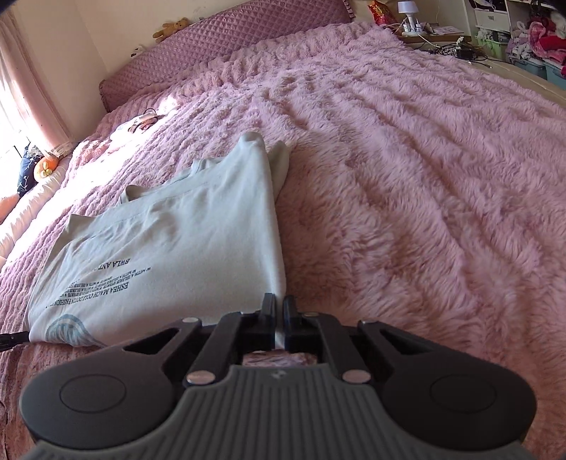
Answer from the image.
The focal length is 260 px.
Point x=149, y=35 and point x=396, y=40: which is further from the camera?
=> point x=149, y=35
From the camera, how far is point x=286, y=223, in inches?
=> roughly 9.5in
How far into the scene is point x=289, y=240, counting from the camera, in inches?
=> roughly 8.8in
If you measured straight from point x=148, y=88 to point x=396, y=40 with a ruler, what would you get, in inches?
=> roughly 67.0in
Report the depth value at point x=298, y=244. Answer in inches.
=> roughly 8.6in
